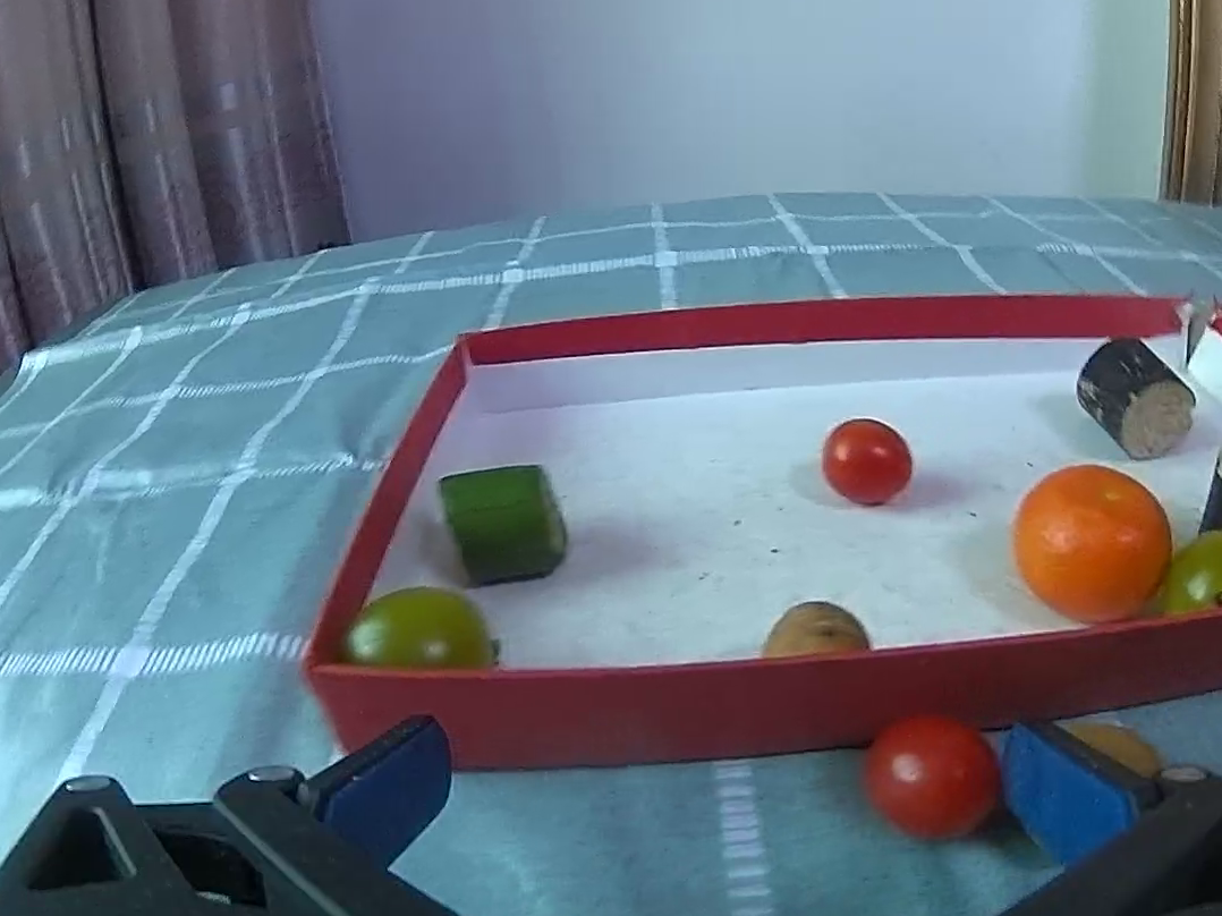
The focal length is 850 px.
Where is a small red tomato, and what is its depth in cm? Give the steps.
Location: (867, 459)
Opposite edges: (821, 463), (911, 463)
Span in the image = 911 - 821 = 90 px
Real span ~ 2.7 cm
Distance = focal length * real span / span in the image = 850 * 2.7 / 90 = 25.5 cm
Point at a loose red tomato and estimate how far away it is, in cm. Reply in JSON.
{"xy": [932, 777], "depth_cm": 15.2}
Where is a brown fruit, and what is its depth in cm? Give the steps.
Location: (816, 629)
Opposite edges: (770, 631), (863, 626)
Span in the image = sqrt((863 - 770)**2 + (631 - 626)**2) = 93 px
Real span ~ 2.0 cm
Distance = focal length * real span / span in the image = 850 * 2.0 / 93 = 18.3 cm
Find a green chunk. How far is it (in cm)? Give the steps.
Location: (505, 522)
Opposite edges: (491, 468), (520, 582)
Span in the image = sqrt((520 - 491)**2 + (582 - 468)**2) = 118 px
Real span ~ 3.2 cm
Distance = focal length * real span / span in the image = 850 * 3.2 / 118 = 23.1 cm
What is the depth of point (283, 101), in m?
1.049
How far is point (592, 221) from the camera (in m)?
0.585
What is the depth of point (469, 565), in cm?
22.3
